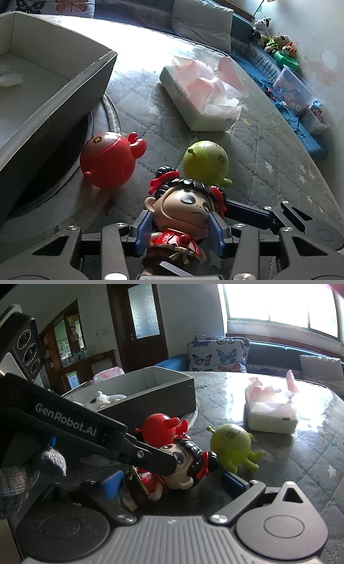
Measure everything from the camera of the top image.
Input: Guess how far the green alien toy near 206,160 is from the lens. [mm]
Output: 217 mm
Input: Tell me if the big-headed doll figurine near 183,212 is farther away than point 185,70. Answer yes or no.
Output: No
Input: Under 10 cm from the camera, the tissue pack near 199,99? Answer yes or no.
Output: No
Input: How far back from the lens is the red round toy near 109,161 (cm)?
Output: 16.6 cm
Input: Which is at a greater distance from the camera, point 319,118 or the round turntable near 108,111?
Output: Point 319,118
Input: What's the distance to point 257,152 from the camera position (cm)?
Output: 35.7 cm
